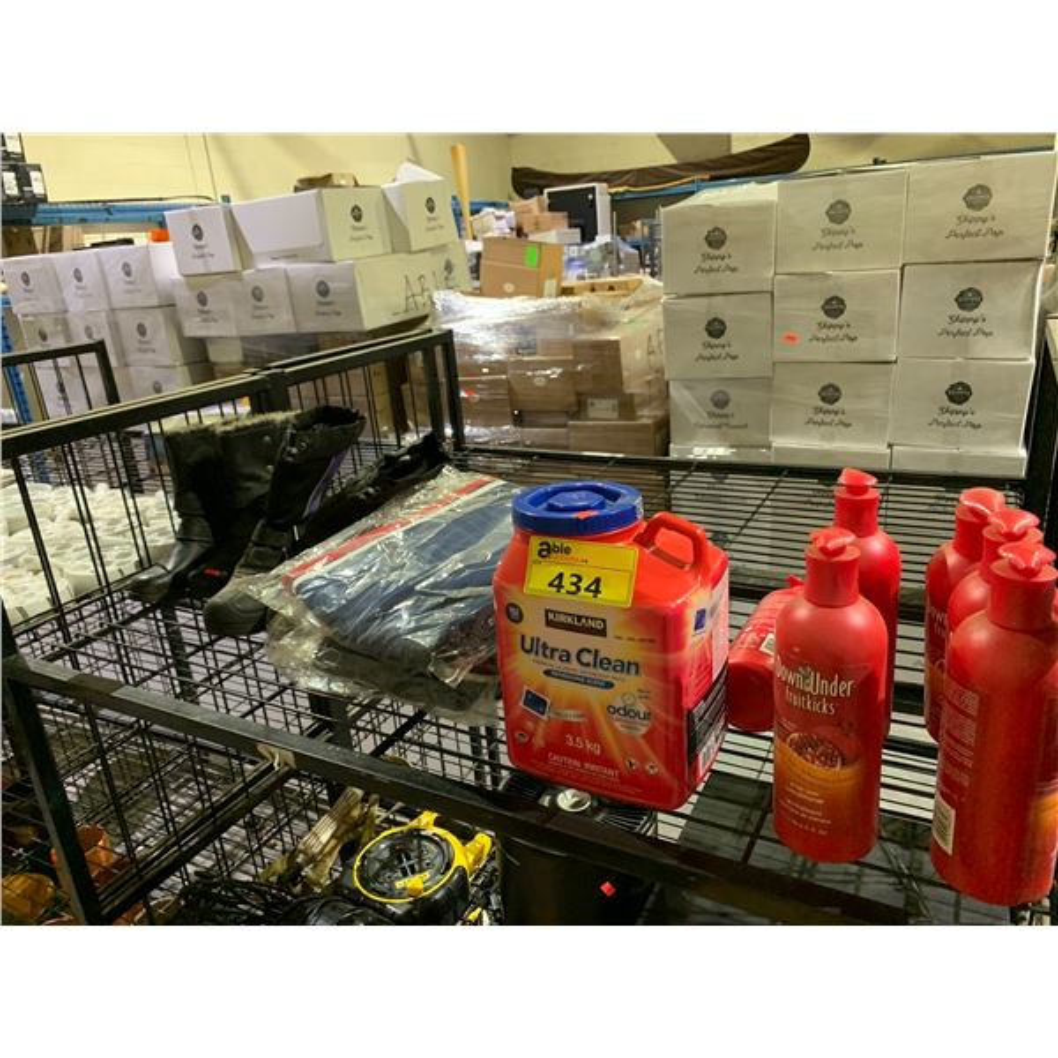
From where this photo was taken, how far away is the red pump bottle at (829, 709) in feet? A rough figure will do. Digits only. 3
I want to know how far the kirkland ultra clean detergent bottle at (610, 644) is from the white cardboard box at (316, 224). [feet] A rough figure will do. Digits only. 6
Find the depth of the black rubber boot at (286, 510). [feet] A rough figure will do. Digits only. 4
